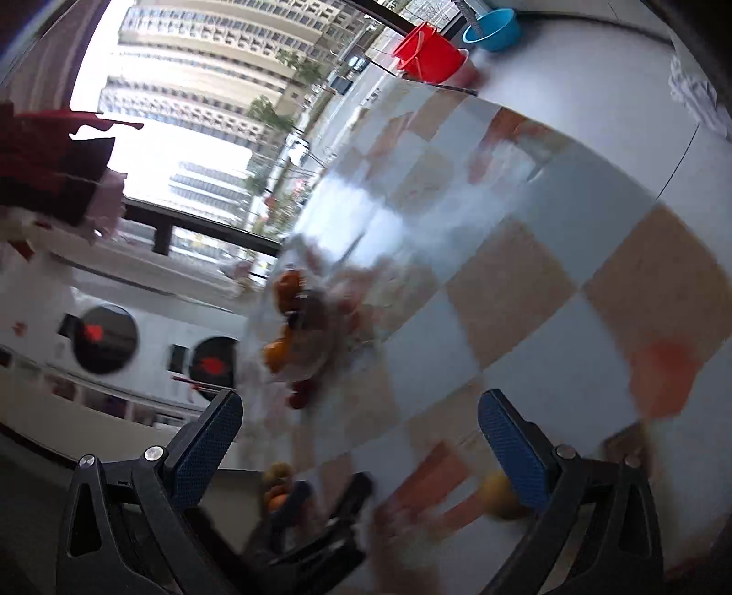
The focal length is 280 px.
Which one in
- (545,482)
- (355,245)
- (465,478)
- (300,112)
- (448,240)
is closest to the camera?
(545,482)

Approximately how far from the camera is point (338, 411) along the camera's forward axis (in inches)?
8.33

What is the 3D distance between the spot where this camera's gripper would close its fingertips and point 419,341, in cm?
4.8

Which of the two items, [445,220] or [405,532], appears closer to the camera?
[405,532]

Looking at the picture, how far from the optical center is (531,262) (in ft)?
0.348

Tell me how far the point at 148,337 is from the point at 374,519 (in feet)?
6.276

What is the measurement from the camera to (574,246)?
0.289 feet

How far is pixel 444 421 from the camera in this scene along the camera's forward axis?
0.126 metres

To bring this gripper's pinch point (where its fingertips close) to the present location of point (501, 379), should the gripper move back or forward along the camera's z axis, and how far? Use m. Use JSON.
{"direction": "back", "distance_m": 0.022}

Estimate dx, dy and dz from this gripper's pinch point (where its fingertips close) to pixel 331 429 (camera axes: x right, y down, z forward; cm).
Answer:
(-2.4, 5.8, 8.5)

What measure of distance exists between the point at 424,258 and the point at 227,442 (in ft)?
0.485

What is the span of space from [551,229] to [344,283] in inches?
7.50

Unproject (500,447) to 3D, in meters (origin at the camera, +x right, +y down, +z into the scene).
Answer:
(0.051, 0.049, 0.084)

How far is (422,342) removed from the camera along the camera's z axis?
15.5 centimetres

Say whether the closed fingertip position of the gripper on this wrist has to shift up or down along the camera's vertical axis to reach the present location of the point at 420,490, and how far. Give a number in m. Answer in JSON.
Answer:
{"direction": "down", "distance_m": 0.056}

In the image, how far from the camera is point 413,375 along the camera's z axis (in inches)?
6.06

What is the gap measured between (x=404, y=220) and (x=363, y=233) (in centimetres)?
6.2

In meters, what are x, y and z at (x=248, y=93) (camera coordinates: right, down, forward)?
(-1.161, -2.311, 2.113)

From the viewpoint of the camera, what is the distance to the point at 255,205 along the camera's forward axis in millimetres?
2413

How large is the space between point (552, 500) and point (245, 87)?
3.365 meters

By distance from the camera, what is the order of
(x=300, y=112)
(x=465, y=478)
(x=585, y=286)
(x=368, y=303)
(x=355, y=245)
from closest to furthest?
(x=585, y=286)
(x=465, y=478)
(x=368, y=303)
(x=355, y=245)
(x=300, y=112)

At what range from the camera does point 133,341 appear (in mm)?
1373

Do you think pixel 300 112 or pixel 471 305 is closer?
pixel 471 305

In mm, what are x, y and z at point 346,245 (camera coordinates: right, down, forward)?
(-13, -69, 281)

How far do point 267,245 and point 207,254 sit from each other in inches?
18.68

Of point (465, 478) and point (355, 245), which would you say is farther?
point (355, 245)

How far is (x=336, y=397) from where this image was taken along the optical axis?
0.220 m
